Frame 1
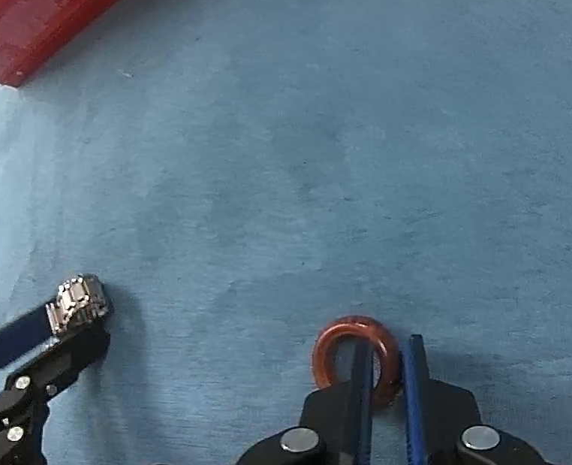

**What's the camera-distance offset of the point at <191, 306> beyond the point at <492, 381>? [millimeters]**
59 mm

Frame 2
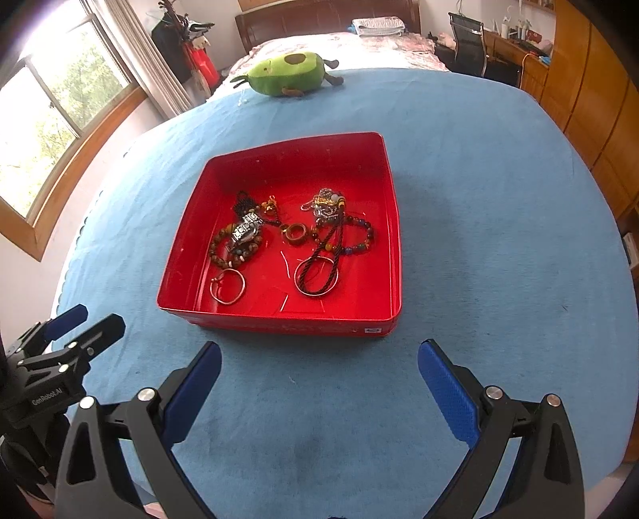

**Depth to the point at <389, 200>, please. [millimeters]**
250 mm

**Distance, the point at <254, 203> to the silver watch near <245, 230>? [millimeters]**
61 mm

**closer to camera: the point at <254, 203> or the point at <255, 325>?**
the point at <255, 325>

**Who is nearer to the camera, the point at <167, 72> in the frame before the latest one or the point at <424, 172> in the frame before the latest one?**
the point at <424, 172> in the frame before the latest one

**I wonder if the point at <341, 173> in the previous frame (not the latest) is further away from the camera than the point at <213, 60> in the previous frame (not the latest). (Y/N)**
N

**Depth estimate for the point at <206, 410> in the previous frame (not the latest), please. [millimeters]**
163 mm

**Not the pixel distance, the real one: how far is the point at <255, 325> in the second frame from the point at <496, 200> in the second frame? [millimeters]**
342 mm

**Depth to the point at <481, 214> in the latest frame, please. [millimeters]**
262 mm

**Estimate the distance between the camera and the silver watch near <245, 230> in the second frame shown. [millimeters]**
291 mm

